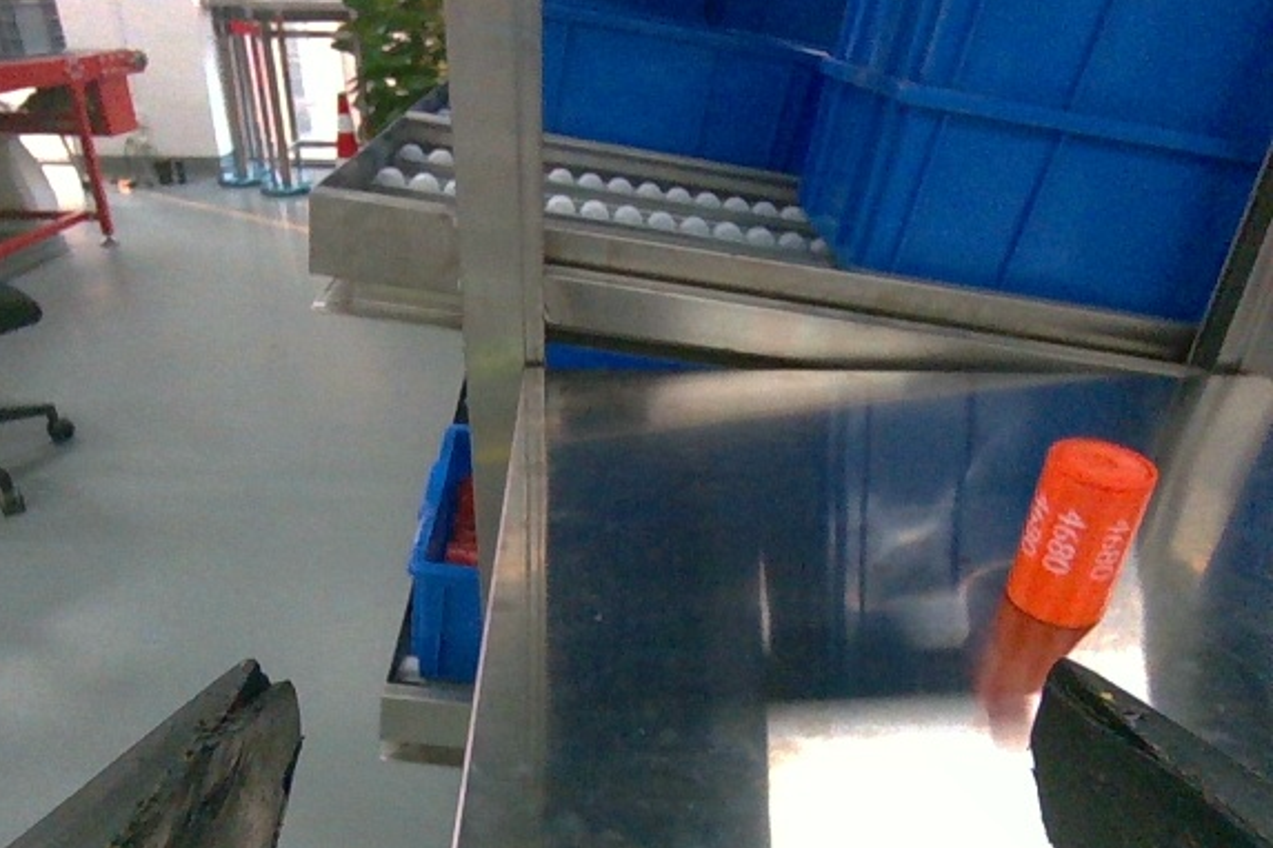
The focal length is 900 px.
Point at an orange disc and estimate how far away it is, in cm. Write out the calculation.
Pixel: (1098, 482)
Edge pixels: (1050, 623), (1109, 444)
Span in the image = sqrt((1109 - 1050)^2 + (623 - 444)^2) = 188 px
True span ≈ 9.4 cm
Distance from the camera = focal length * true span / span in the image = 900 * 9.4 / 188 = 45.0 cm
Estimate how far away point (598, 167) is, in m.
1.149
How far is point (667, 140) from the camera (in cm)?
121.6
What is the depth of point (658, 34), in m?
1.137
